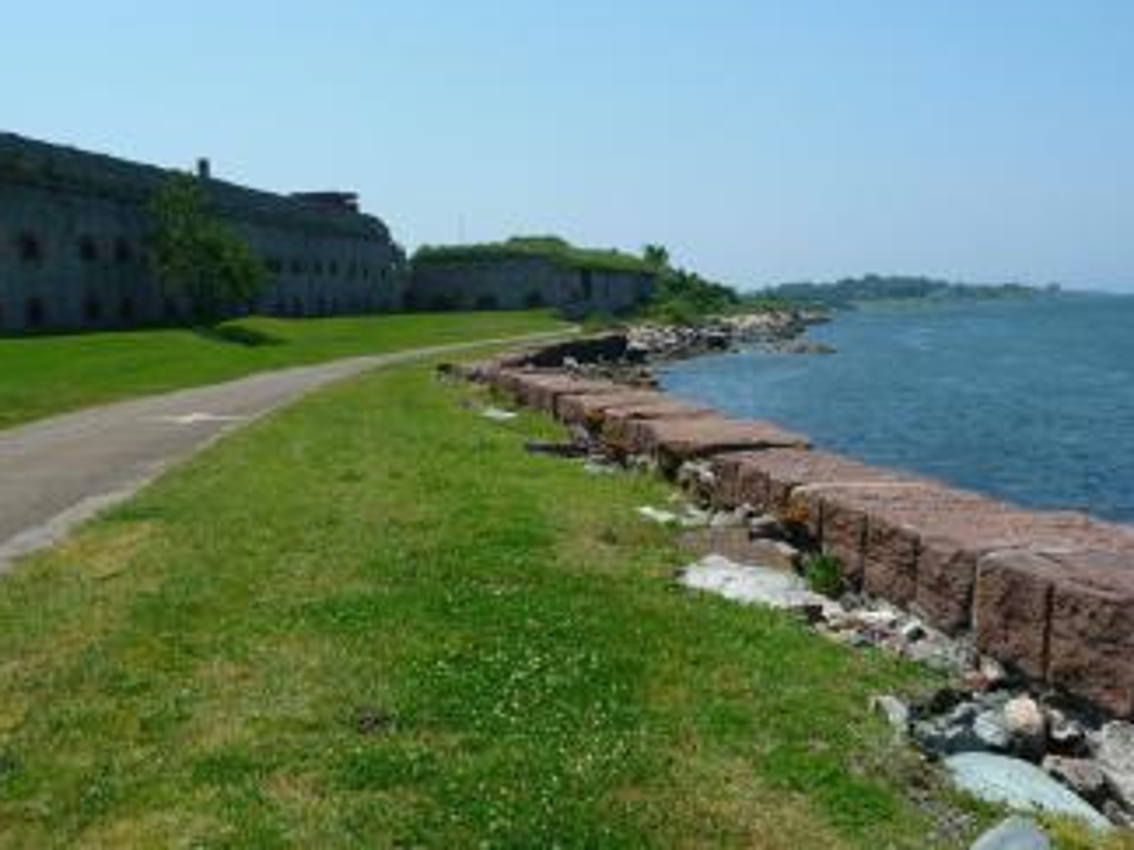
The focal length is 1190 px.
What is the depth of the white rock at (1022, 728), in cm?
577.0
